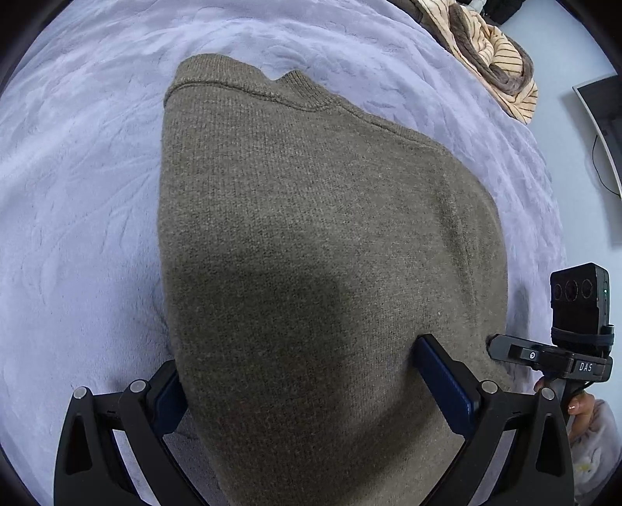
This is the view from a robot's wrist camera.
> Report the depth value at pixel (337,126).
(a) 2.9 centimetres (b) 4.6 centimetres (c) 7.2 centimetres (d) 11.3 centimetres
(d) 11.3 centimetres
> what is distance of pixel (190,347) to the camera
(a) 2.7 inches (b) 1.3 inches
(a) 2.7 inches
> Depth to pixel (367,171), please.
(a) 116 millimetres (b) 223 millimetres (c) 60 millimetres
(a) 116 millimetres
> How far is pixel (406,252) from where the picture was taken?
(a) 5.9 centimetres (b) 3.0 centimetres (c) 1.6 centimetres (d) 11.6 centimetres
(d) 11.6 centimetres
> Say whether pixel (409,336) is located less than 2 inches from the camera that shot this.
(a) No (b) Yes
(a) No
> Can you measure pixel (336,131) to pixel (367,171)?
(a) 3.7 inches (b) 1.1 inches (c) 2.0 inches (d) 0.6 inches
(b) 1.1 inches
